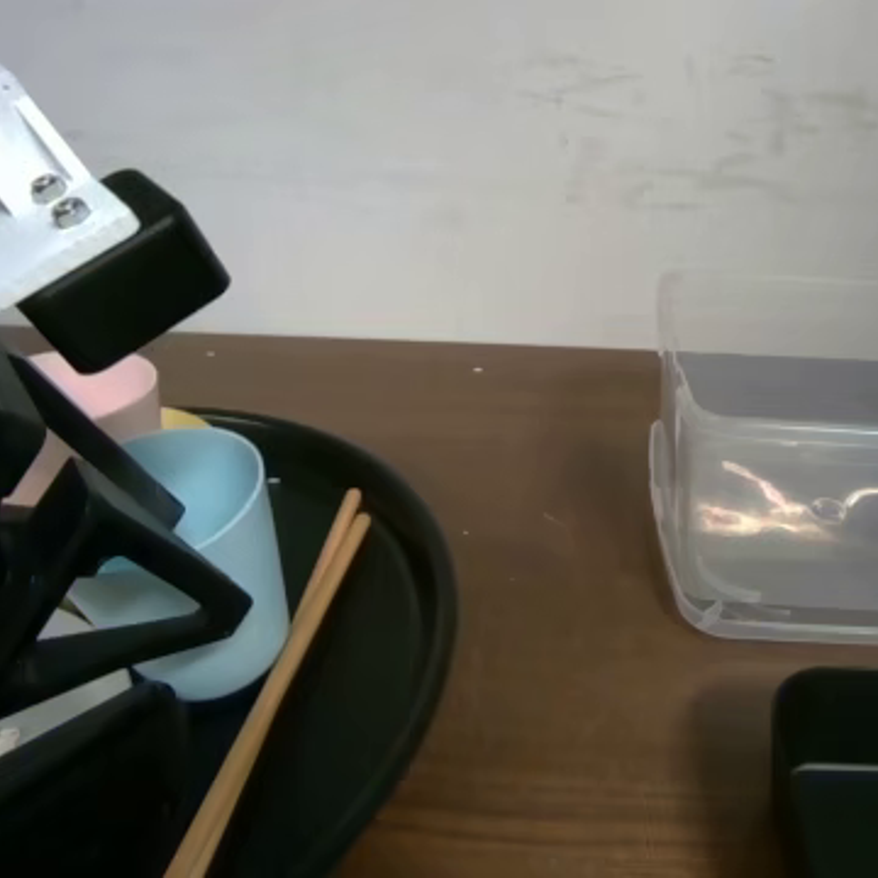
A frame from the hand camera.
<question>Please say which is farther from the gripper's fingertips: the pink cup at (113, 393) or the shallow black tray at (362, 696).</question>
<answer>The pink cup.</answer>
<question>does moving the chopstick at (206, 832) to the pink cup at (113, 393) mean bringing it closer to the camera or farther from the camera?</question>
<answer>Farther.</answer>
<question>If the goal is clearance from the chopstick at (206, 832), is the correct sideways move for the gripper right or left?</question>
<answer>Right.</answer>
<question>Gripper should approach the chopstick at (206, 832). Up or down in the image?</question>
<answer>Down.</answer>
